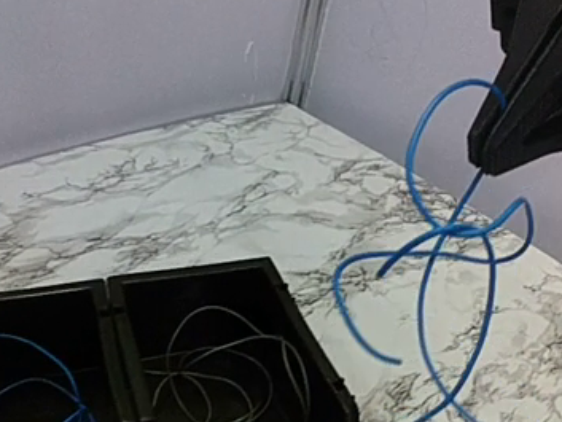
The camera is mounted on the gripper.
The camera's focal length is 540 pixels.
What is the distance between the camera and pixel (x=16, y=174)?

Roughly 58.4 centimeters.

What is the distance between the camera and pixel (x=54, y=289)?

Roughly 33.2 centimeters.

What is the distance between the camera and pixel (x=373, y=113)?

Roughly 82.6 centimeters.

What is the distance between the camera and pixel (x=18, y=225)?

Roughly 50.7 centimeters.

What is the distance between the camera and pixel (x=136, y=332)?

Roughly 36.6 centimeters.

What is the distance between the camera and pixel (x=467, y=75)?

Roughly 69.1 centimeters.

